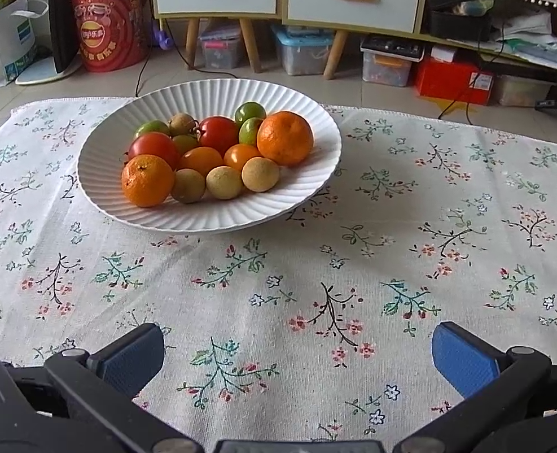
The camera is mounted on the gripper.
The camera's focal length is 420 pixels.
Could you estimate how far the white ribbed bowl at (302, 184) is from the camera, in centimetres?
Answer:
Depth: 28.9 centimetres.
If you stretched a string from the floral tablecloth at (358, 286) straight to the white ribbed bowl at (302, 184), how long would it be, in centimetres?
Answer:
Roughly 7.9 centimetres.
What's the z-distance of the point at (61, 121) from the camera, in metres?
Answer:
Somewhere near 0.427 metres.
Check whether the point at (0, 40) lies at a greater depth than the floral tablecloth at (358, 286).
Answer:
yes
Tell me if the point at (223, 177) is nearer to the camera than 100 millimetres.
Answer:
no
